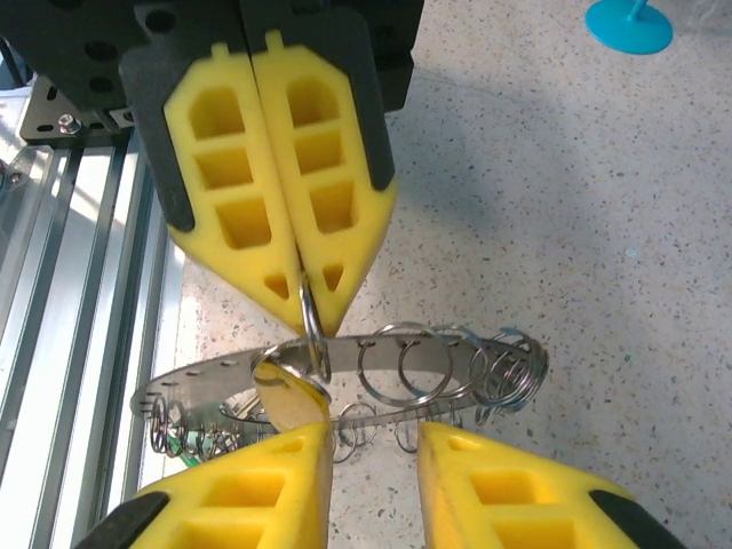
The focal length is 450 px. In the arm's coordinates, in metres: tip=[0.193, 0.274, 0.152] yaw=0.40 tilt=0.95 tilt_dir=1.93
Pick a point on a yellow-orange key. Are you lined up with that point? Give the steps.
Yellow-orange key: at (284, 395)
Spot straight below the gripper: (359, 485)
Gap right in the image ≈ -0.022 m
Gap up in the image ≈ 0.015 m
Image right, in the arm's axes = (cos(yaw), sin(yaw)) = (cos(0.40), sin(0.40)) = (0.921, 0.389)
Image up, in the arm's axes = (-sin(yaw), cos(yaw)) = (-0.389, 0.921)
Move = gap right × image right + gap up × image up = -0.022 × (0.921, 0.389) + 0.015 × (-0.389, 0.921) = (-0.026, 0.005) m
Goal = tip + move = (0.193, 0.274) + (-0.026, 0.005) = (0.167, 0.279) m
Distance to move = √((-0.026)² + 0.005²) = 0.026 m
Lined up (within 0.02 m)? 0.026 ≥ 0.02, so no
